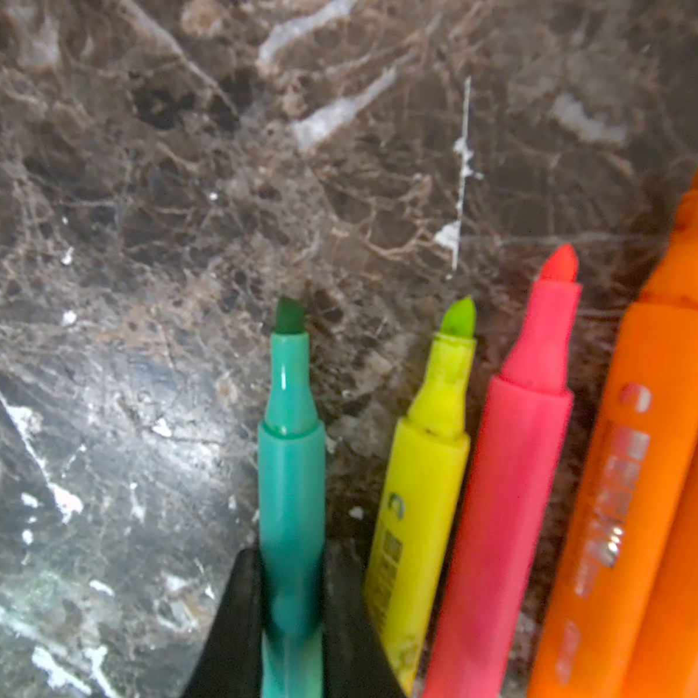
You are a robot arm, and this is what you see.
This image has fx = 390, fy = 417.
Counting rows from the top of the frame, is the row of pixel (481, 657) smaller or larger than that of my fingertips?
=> The row number is larger for pixel (481, 657).
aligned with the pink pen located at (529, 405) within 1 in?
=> No.
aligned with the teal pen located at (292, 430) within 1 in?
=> No.
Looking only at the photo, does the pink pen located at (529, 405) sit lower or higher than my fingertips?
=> In the photo, the pink pen located at (529, 405) appears higher than the fingertips.
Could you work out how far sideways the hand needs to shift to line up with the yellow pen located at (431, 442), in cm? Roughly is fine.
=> The lateral offset of the yellow pen located at (431, 442) from the gripper fingertips is 3 cm to the right.
